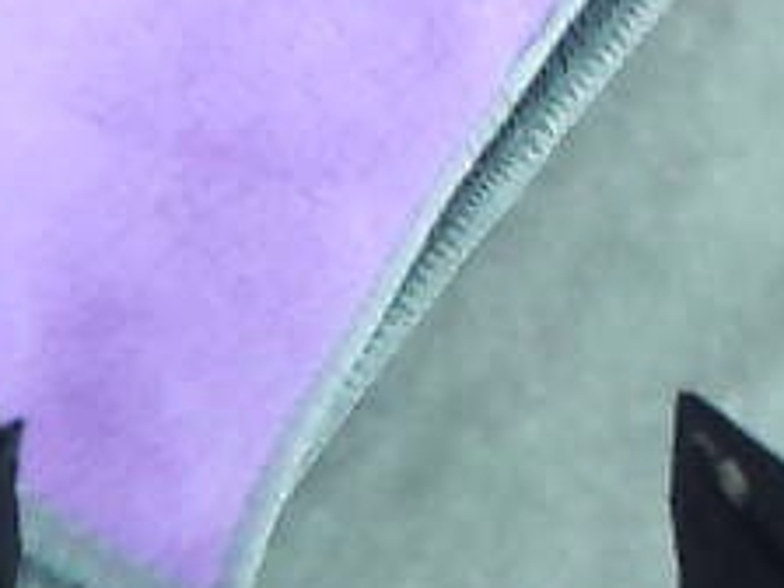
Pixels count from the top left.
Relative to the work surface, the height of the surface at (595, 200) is 0.0 cm.
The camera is 17.2 cm above the work surface.
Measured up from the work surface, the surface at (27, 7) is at 1.7 cm.
